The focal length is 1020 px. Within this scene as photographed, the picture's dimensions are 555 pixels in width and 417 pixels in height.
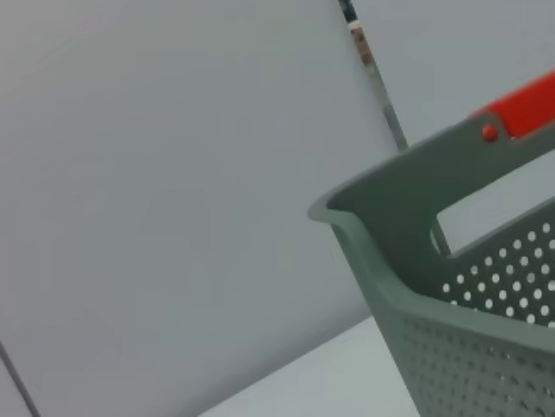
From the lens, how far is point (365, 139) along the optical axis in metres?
0.925

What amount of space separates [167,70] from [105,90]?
55 millimetres

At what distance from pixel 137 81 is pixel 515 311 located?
43.2 cm

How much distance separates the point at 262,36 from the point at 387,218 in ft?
1.354

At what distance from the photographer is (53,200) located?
85.0 centimetres

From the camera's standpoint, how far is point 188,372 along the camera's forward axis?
89.8 centimetres

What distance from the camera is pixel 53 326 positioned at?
33.86 inches

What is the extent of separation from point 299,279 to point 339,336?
6.4cm

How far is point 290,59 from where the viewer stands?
89.7 cm

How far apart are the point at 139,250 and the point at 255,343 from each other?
0.444 ft

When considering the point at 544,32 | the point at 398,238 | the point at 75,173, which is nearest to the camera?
the point at 398,238

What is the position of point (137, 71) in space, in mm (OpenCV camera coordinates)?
(-117, -114, 860)

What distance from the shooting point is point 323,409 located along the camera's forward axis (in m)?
0.765

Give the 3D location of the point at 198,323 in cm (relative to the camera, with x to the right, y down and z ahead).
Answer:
(-6.9, 10.1, 89.6)

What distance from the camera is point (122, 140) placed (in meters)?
0.861

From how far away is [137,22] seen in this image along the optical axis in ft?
2.806

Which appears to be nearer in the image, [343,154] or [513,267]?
[513,267]

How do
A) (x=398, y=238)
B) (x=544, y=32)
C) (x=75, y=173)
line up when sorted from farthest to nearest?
(x=75, y=173)
(x=544, y=32)
(x=398, y=238)

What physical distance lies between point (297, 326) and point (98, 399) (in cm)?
18.5

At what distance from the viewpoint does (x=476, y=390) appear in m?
0.399

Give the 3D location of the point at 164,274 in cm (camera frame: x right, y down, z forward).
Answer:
(-9.7, 5.7, 88.3)

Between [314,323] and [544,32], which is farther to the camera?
[314,323]

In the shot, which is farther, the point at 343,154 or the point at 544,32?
the point at 343,154
